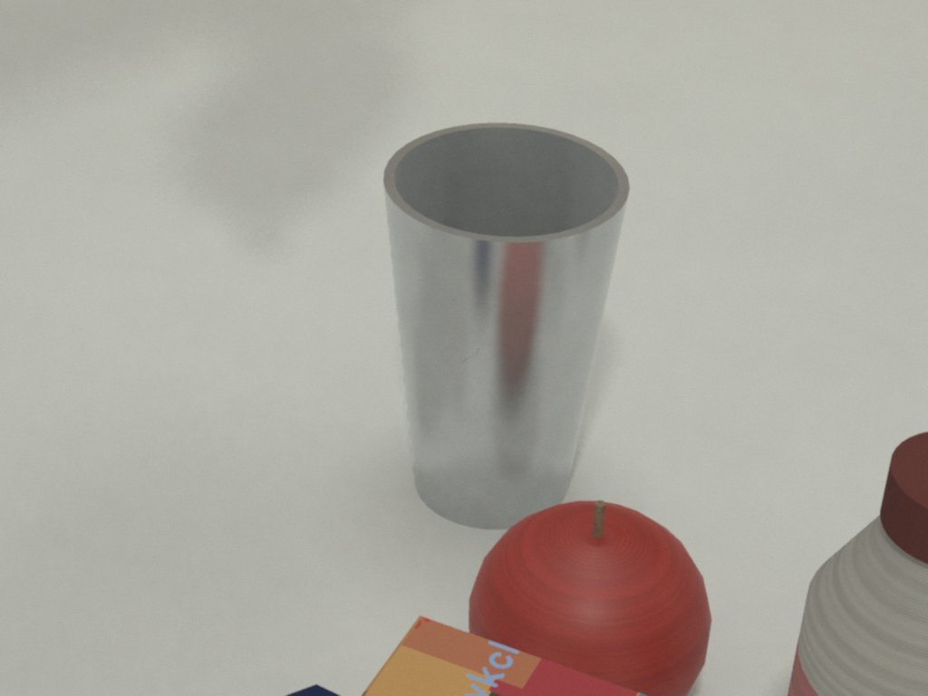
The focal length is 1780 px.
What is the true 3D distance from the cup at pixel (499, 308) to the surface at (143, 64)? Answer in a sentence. I'd say 37 cm.
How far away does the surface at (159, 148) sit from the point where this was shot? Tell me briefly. Depth: 73 cm.
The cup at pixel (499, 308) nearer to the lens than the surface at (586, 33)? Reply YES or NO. YES
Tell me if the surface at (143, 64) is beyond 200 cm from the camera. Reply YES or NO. NO
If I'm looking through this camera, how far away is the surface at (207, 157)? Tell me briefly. 73 cm, roughly.
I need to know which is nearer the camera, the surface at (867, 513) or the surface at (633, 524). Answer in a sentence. The closer one is the surface at (633, 524).
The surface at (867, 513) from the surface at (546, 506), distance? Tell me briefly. Estimated: 10 cm.
